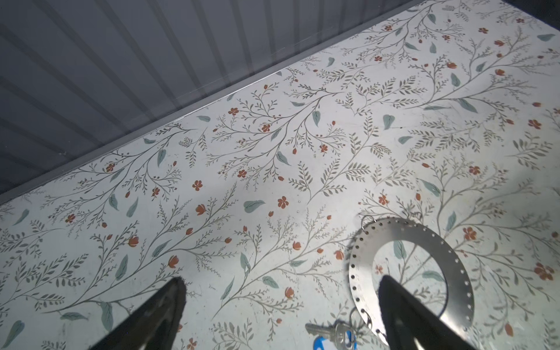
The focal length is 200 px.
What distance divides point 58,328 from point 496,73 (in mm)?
763

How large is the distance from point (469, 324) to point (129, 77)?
1.866 feet

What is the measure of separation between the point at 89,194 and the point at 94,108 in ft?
0.461

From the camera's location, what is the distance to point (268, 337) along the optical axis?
0.230 m

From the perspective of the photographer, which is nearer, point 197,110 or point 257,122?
point 257,122

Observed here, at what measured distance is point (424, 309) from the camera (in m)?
0.072

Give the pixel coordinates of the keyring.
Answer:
(409, 227)

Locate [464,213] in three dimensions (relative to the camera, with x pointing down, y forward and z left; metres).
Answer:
(0.048, 0.260, -0.245)

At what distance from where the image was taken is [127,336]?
0.062 meters

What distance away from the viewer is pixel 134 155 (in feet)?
1.174

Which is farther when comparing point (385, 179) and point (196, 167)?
point (196, 167)

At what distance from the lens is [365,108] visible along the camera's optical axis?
34.4cm

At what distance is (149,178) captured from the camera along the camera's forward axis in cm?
33.5

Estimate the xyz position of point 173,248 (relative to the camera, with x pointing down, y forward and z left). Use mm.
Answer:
(98, 283, 154)

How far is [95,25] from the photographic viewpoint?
0.268 metres

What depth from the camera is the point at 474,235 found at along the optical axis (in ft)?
0.816

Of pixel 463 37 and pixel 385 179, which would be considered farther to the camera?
pixel 463 37

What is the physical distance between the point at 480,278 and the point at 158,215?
434 mm
